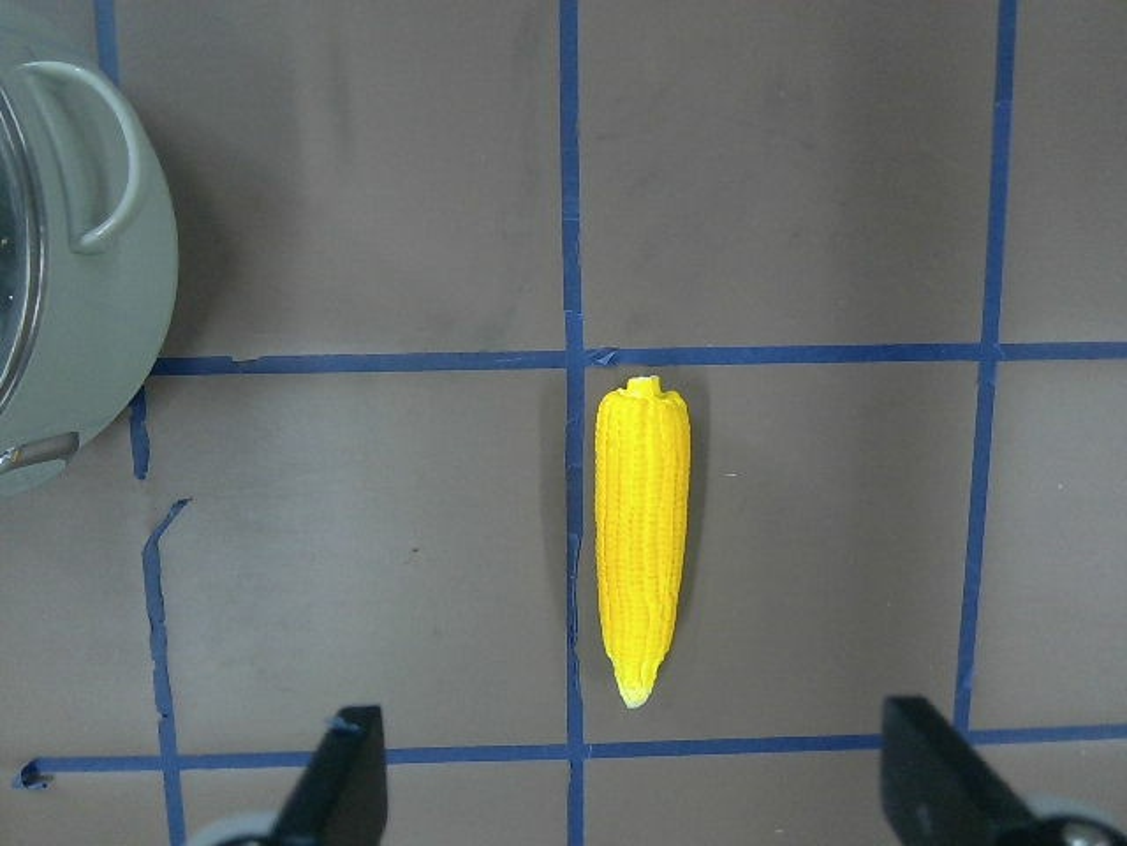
- In this picture, how far from the camera is the corn @ [643, 538] (centimeters)?
= 43.4
- How far should the jaws open to grab the corn @ [643, 538] (centimeters)?
= 4.9
- How long is the corn @ [643, 538], as best you can tell (centimeters)?
= 19.0
